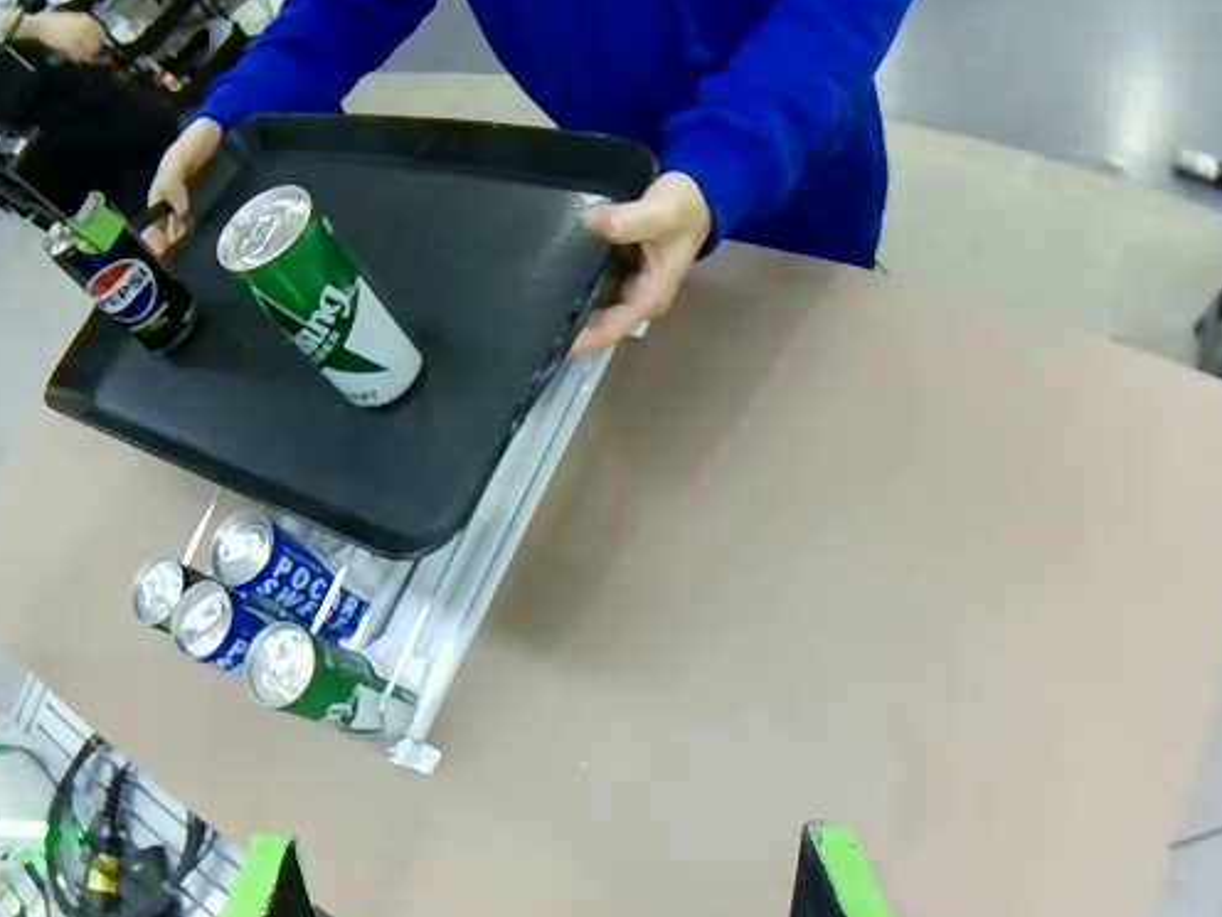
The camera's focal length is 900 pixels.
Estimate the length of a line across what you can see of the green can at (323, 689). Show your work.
Real size ~ 4.6 cm
Opposite edges: (311, 716), (343, 649)
Size in the image = sqrt((343 - 311)**2 + (716 - 649)**2) = 74 px
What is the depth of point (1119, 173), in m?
1.555
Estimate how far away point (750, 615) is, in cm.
57.4
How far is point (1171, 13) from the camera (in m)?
1.634
